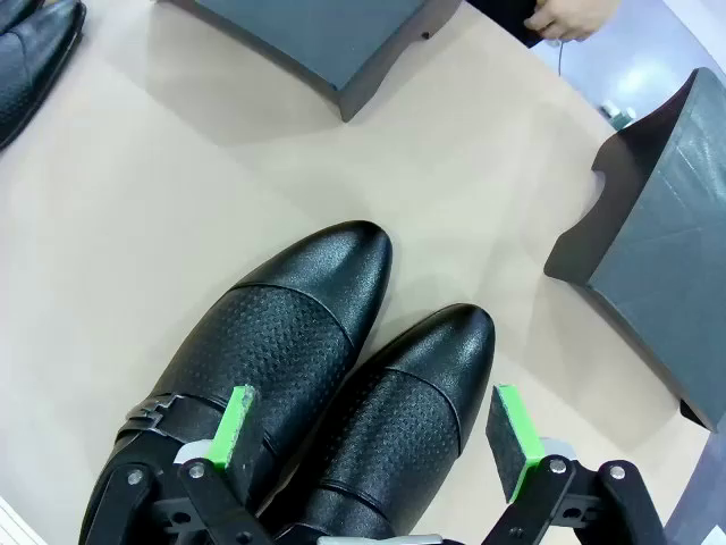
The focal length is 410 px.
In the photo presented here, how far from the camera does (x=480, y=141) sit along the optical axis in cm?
30.0

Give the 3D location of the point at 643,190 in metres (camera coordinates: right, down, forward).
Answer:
(0.190, -0.061, 0.229)

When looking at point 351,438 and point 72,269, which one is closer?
point 351,438

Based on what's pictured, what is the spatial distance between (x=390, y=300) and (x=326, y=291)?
0.064 metres

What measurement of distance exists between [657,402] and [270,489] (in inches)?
13.31

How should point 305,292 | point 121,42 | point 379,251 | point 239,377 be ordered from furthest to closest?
1. point 121,42
2. point 379,251
3. point 305,292
4. point 239,377

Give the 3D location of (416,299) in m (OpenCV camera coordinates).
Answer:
(0.035, 0.012, 0.273)

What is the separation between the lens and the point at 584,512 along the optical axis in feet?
0.280

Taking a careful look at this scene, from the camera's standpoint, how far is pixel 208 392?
17.9 cm

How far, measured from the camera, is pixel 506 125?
1.007ft

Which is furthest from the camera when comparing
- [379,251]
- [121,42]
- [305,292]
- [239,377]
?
[121,42]

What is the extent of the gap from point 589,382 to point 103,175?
0.401 metres

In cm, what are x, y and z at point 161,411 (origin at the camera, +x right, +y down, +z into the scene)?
(-9.3, 6.0, 16.6)

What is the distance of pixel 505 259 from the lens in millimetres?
289

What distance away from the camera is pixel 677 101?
9.30 inches

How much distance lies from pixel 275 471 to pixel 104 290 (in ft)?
0.545

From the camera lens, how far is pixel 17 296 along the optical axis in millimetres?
224

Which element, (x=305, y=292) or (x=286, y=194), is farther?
(x=286, y=194)

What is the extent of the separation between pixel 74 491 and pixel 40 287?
0.148 metres

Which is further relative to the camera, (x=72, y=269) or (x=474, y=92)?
(x=474, y=92)

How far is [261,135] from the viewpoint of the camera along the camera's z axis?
271mm

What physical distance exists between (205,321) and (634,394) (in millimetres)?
343

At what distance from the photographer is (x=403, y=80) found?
0.296 m
